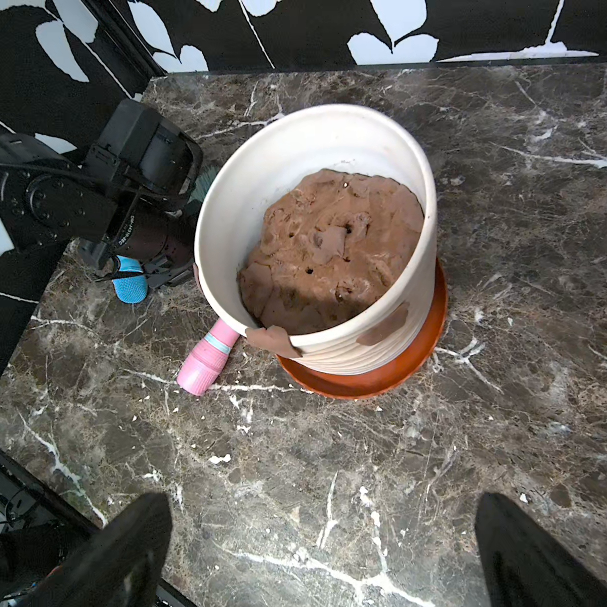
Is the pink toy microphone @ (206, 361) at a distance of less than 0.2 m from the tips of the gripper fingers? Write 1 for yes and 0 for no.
0
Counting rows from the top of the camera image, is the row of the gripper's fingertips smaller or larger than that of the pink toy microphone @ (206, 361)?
larger
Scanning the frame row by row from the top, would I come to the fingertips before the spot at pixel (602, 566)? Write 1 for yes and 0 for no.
1
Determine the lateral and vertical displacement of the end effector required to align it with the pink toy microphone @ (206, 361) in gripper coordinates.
left: 0.140 m, down: 0.148 m
